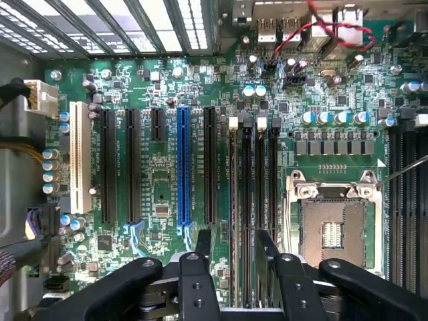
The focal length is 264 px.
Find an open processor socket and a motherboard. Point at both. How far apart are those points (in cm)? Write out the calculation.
Open processor socket: pixel (332, 231), depth ≈ 20.6 cm
Motherboard: pixel (160, 180), depth ≈ 21.3 cm
Offset across the image ≈ 14.1 cm
Depth offset = 21.3 − 20.6 = 0.7 cm
Straight-line distance = √(offset across the image² + depth offset²) = √(14.1² + 0.7²) = 14.1 cm
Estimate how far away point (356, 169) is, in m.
0.206
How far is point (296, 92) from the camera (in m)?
0.208
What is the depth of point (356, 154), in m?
0.201
